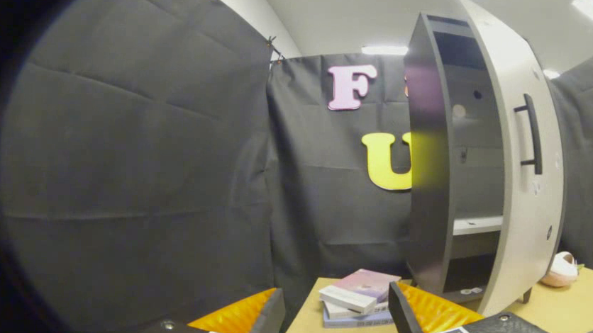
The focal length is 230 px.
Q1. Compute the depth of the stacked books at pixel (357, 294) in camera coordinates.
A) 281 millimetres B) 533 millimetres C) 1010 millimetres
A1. B

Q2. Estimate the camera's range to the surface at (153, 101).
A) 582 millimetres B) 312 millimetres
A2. A

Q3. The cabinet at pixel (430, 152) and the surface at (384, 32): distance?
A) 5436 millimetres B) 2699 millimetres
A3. B

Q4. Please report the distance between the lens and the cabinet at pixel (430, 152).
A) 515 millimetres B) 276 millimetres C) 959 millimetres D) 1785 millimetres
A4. A

